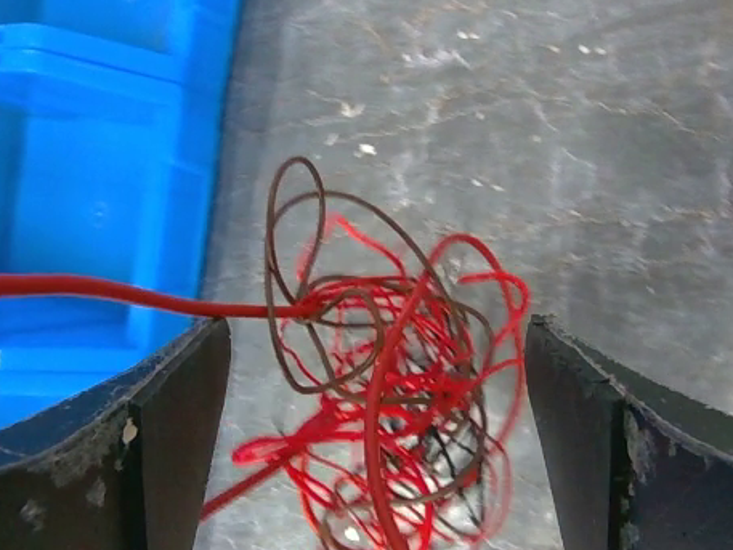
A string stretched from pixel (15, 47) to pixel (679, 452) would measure 326 millimetres.
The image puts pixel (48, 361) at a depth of 308 millimetres.
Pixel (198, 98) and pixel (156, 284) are 101 millimetres apart.
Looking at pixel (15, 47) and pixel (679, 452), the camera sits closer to pixel (679, 452).
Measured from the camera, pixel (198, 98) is 334 millimetres away.
